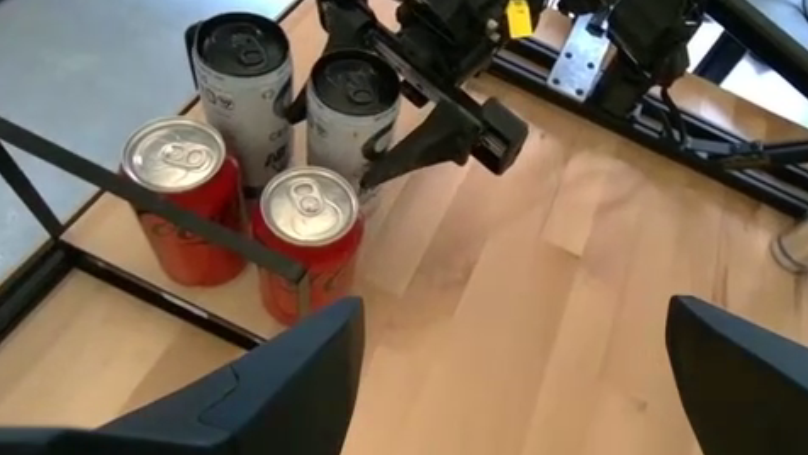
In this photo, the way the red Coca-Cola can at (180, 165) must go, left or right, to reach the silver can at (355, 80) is right.
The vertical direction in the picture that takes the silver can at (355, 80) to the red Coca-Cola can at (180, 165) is down.
